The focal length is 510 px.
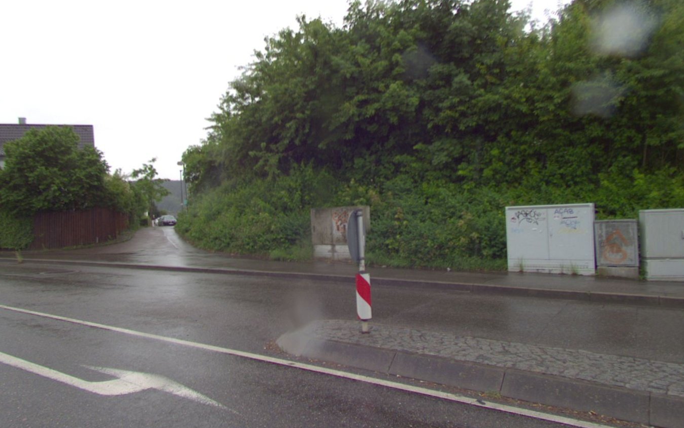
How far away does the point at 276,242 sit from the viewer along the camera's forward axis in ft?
53.6

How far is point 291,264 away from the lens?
15.9 m

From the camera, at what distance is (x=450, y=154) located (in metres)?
15.6

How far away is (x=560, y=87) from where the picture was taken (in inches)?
582

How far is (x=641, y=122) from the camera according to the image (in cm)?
1445

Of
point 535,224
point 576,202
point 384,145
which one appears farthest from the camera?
point 384,145

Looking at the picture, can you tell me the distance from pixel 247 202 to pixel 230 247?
9.84 feet

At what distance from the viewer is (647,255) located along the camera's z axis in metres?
11.5

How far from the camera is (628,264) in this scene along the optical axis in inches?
453

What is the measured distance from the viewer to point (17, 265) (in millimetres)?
17595

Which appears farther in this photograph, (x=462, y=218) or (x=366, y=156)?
(x=366, y=156)

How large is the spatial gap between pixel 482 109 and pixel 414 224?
14.2ft

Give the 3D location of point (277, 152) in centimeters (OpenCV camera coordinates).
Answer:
(-256, -234, 1963)

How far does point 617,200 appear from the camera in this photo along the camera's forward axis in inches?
547

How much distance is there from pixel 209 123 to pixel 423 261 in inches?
609

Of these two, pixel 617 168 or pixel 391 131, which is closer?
pixel 617 168

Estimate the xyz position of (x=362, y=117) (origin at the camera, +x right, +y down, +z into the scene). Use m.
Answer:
(0.61, -2.96, 16.18)

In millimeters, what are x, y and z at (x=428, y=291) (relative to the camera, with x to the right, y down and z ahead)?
(1724, 1524, 10582)

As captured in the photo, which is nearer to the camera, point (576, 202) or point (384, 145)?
point (576, 202)

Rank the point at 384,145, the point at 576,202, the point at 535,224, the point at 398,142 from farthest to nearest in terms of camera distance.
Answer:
the point at 384,145, the point at 398,142, the point at 576,202, the point at 535,224

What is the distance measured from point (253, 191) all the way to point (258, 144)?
1934mm

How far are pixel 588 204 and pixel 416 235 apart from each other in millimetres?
4034

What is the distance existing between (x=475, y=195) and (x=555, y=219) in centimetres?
333
